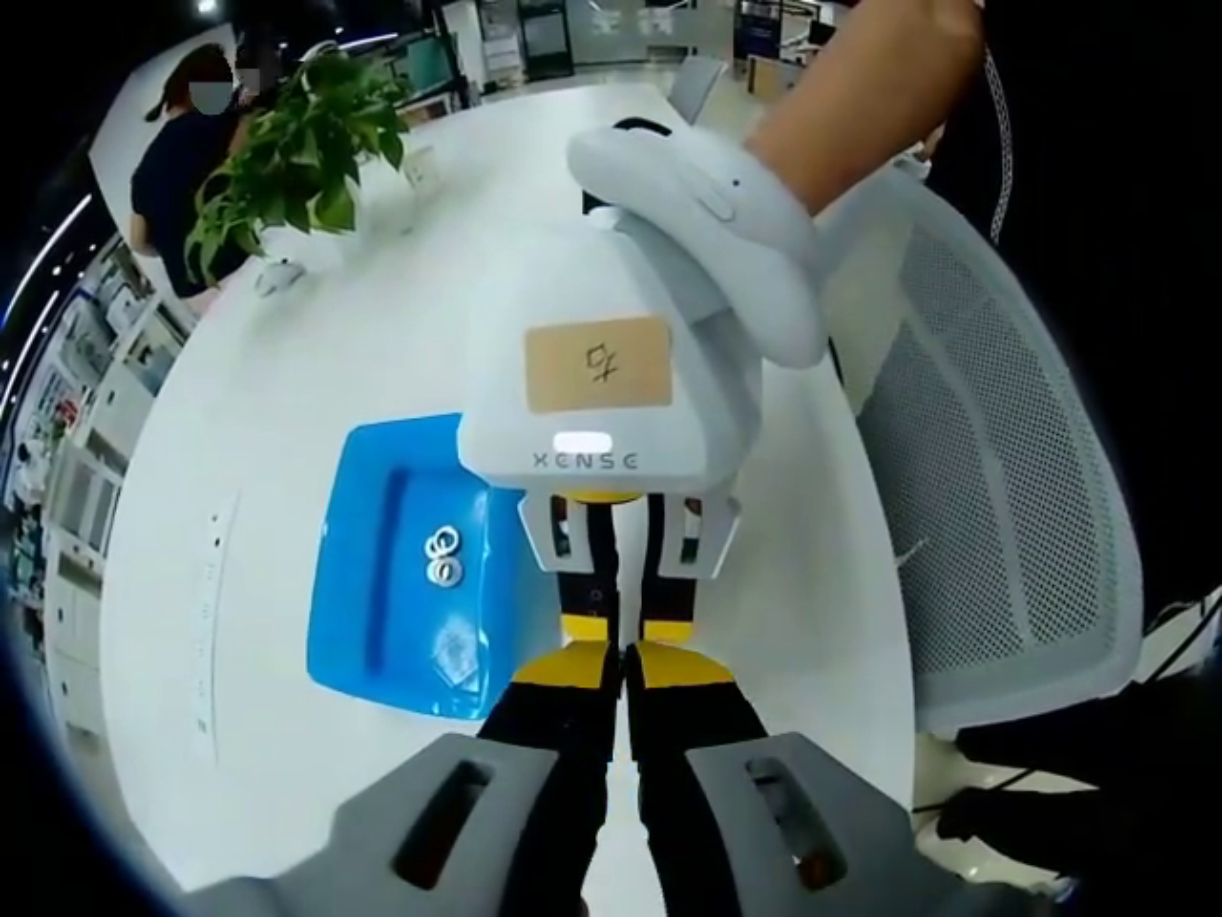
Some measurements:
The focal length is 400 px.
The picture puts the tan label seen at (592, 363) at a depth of 7 cm.
